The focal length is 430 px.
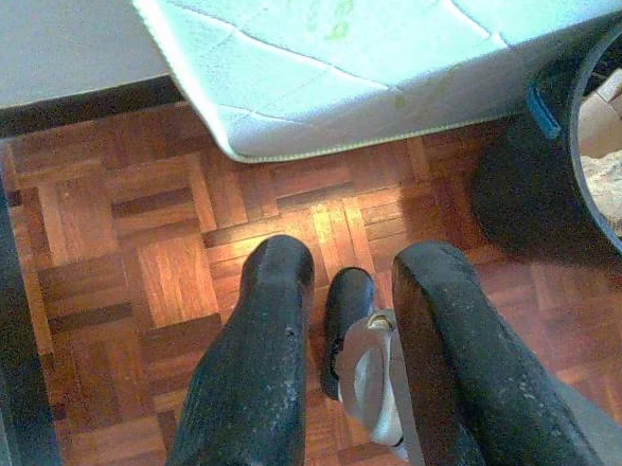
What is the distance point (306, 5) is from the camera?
28.0 centimetres

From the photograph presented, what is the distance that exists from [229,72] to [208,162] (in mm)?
325

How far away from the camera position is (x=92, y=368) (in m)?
0.62

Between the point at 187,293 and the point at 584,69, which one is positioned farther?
the point at 187,293

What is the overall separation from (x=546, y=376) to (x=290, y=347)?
3.7 cm

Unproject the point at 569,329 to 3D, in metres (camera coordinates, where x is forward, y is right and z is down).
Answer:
(0.661, 0.408, 0.154)

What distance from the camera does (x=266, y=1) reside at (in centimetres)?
26.8

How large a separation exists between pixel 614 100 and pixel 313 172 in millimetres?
387

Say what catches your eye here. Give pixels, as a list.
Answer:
- bin (541, 187)

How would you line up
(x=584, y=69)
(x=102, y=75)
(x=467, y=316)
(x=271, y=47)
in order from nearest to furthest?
1. (x=467, y=316)
2. (x=271, y=47)
3. (x=584, y=69)
4. (x=102, y=75)

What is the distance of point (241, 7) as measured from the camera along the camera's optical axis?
10.57 inches

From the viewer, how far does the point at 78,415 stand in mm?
621

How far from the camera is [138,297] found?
635mm

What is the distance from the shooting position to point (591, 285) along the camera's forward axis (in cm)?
66.8

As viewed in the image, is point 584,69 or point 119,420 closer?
point 584,69

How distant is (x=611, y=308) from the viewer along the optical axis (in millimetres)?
666

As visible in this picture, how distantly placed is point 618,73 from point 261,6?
40.4cm

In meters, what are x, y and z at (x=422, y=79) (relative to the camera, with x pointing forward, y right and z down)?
(0.427, 0.110, -0.152)
